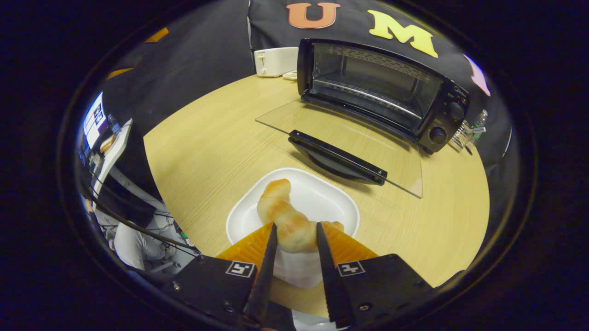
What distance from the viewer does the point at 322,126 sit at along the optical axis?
284 mm

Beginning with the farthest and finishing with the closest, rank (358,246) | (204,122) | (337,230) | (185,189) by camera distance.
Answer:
(204,122)
(185,189)
(337,230)
(358,246)

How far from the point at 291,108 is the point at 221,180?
0.25 m

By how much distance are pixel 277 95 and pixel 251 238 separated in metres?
0.43

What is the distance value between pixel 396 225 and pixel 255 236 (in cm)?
18.6

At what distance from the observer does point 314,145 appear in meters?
0.20

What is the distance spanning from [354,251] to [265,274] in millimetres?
64

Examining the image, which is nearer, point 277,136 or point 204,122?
point 277,136

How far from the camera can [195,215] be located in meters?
0.17

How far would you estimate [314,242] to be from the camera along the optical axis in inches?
4.83

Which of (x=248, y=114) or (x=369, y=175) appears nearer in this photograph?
(x=369, y=175)

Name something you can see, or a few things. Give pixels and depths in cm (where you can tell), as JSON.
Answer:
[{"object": "bread roll", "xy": [283, 216]}, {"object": "electric oven", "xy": [382, 94]}, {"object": "door handle", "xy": [338, 156], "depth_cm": 18.9}, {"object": "wooden table", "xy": [207, 138], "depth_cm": 27.2}, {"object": "white plate", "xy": [317, 197], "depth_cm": 19.0}]

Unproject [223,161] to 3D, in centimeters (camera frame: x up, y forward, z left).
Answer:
(1.6, 23.1, 12.5)

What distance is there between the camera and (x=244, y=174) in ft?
0.70

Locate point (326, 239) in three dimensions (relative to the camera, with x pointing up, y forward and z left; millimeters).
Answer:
(-66, 108, -25)

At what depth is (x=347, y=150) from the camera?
24.5 centimetres

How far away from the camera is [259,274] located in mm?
62

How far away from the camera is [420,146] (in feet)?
0.85
